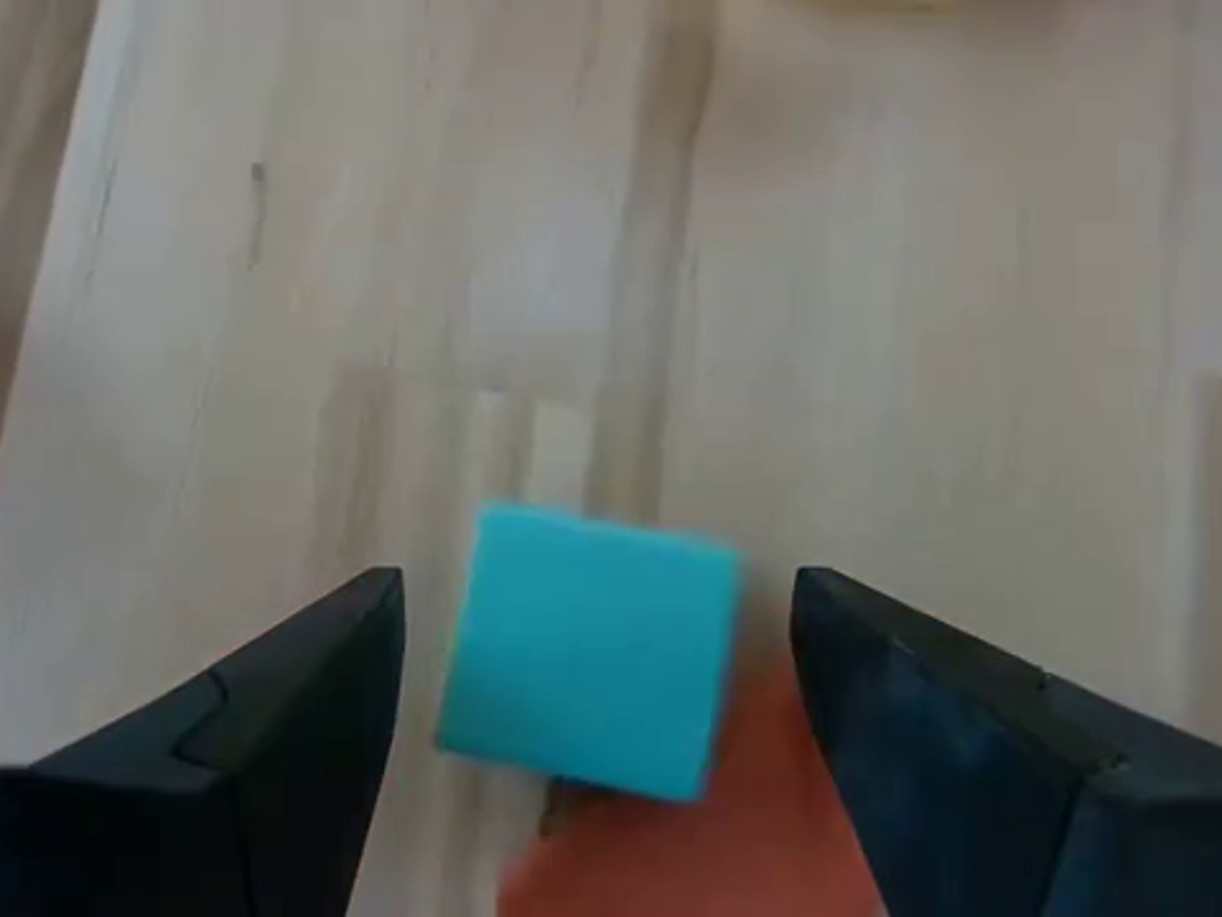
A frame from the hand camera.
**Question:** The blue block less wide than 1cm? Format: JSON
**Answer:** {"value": false}

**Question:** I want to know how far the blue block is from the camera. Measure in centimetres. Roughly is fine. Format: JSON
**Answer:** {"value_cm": 9}

